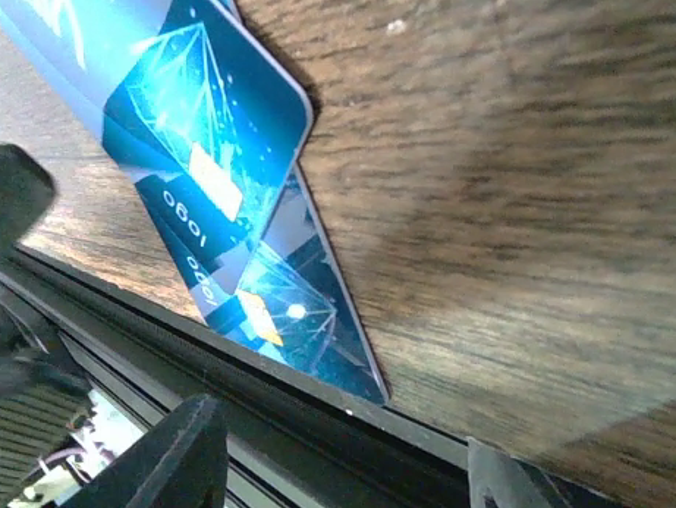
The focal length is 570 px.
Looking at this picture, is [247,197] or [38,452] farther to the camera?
[38,452]

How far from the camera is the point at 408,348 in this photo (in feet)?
0.243

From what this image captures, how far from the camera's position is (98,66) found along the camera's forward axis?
90 mm

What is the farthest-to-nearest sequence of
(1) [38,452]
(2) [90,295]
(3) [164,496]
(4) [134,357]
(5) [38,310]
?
(5) [38,310] > (2) [90,295] > (4) [134,357] > (1) [38,452] > (3) [164,496]

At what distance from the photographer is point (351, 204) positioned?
2.59 inches

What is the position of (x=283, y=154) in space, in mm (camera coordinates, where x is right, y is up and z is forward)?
(-6, 12, 68)

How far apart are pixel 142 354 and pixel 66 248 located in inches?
2.13

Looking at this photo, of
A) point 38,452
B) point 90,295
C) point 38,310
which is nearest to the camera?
point 38,452

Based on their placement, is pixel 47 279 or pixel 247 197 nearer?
pixel 247 197

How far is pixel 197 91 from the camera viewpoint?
0.073 m

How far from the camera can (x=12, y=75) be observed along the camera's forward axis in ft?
0.423

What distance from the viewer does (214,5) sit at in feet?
0.202

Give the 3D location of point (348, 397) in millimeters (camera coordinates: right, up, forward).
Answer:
(2, -34, 138)

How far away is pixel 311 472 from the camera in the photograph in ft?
0.464

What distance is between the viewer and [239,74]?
2.56 inches

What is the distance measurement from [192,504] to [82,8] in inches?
2.92

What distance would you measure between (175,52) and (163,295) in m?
0.079

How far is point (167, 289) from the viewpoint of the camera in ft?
0.437

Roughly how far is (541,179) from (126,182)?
0.090 m

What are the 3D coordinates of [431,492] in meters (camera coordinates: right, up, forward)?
(0.020, -0.050, 0.124)

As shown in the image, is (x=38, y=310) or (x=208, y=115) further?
(x=38, y=310)
